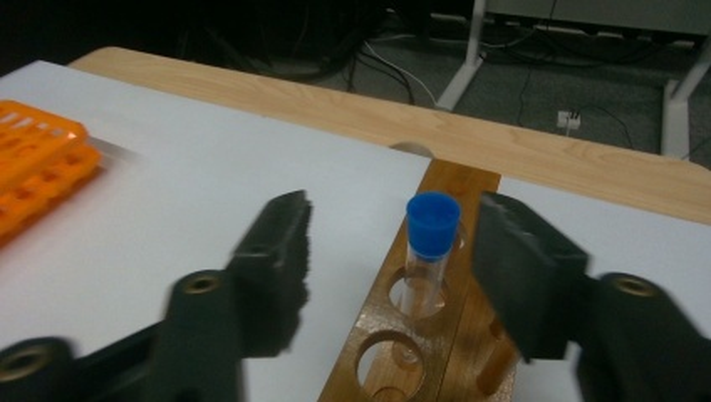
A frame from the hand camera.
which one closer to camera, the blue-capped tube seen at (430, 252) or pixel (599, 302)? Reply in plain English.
Going with pixel (599, 302).
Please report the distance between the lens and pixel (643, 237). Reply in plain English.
Maybe 24.3 centimetres.
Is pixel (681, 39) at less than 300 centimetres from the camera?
Yes.
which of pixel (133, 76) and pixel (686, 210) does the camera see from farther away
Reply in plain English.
Pixel (133, 76) is the farther one.
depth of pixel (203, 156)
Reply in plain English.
I'd estimate 34.0 centimetres.
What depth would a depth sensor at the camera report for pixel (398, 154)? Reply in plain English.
It's about 31.9 centimetres away.
